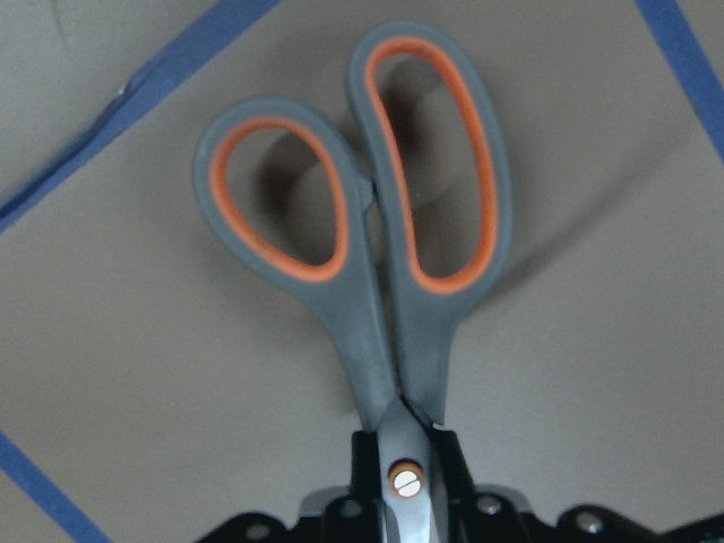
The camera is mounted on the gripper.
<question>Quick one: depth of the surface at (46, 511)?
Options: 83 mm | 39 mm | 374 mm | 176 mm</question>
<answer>176 mm</answer>
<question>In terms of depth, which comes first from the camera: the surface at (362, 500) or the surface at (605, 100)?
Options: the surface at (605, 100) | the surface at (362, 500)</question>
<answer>the surface at (362, 500)</answer>
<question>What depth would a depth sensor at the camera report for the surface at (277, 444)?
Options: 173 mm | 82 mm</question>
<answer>173 mm</answer>
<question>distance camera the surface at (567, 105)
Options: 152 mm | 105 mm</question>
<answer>152 mm</answer>
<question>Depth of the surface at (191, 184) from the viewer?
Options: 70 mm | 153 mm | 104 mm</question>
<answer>153 mm</answer>
